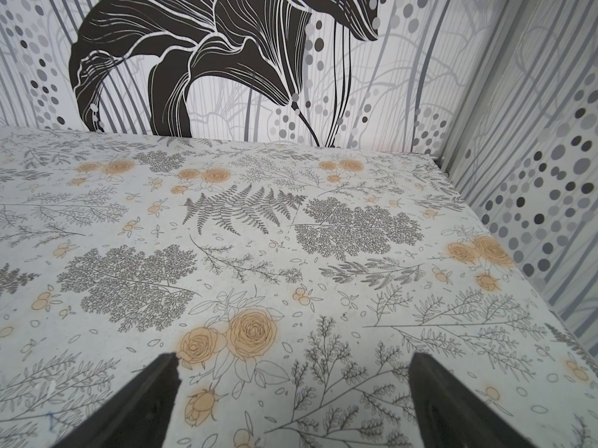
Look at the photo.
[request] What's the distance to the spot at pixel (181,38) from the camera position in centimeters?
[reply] 37.2
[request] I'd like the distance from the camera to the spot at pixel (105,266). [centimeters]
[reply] 23.5
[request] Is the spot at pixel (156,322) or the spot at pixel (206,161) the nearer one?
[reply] spot at pixel (156,322)
